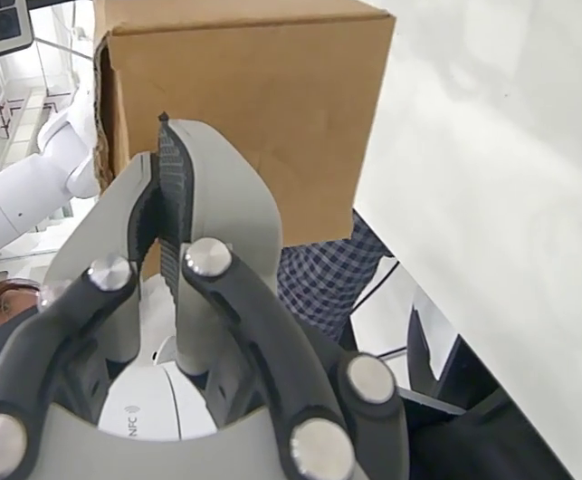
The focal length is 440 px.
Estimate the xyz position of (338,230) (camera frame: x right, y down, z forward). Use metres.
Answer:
(0.018, -0.005, 0.187)

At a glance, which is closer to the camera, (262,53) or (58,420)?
(58,420)

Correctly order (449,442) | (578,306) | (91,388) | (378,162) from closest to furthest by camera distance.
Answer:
1. (91,388)
2. (578,306)
3. (378,162)
4. (449,442)

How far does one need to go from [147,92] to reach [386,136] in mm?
269

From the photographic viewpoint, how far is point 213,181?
9.5cm

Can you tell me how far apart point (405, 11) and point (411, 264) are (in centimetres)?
19.1

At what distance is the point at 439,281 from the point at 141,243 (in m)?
0.287

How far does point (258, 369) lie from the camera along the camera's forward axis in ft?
0.244

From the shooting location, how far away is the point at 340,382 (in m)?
0.078

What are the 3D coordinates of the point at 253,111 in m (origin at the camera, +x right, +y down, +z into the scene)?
(-0.011, -0.042, 0.138)

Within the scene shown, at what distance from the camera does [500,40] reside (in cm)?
23.2

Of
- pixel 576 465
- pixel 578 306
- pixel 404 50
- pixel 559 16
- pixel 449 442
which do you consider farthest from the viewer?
pixel 449 442

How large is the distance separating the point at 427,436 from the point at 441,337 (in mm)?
150

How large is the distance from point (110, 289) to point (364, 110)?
10.9 centimetres

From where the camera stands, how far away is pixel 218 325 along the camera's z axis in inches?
3.38

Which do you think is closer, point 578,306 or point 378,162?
point 578,306

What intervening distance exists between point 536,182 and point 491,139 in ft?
0.113

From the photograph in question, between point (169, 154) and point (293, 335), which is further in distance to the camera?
point (169, 154)

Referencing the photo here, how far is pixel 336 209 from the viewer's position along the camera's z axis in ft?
0.589

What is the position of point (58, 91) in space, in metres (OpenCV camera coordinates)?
(-3.436, -2.183, 5.646)

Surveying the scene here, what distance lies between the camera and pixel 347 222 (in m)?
0.186

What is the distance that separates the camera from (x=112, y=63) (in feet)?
0.366

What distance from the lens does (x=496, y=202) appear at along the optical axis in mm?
272
